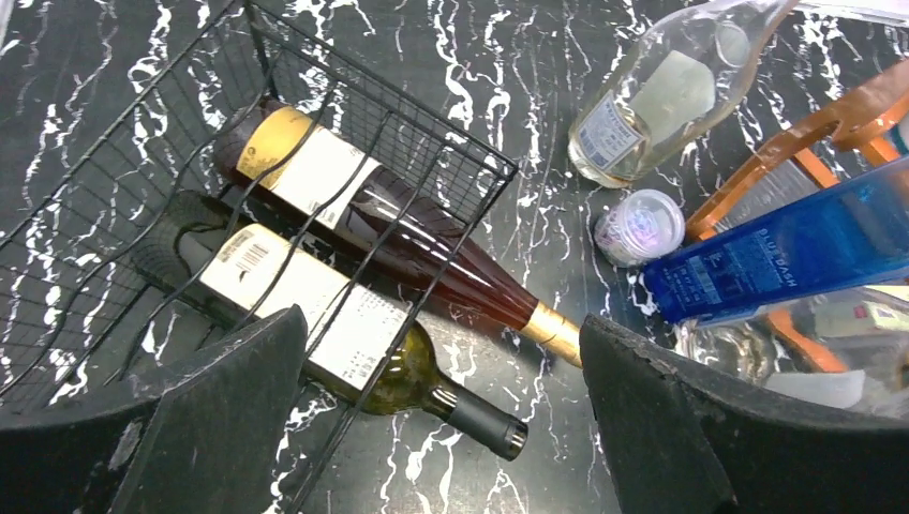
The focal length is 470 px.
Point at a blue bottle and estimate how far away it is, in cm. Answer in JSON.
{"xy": [824, 245], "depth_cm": 27.6}
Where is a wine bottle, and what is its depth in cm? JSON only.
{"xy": [478, 286], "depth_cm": 34.4}
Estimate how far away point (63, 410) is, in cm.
6.5
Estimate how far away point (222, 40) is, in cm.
42.1
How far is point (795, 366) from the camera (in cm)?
42.0
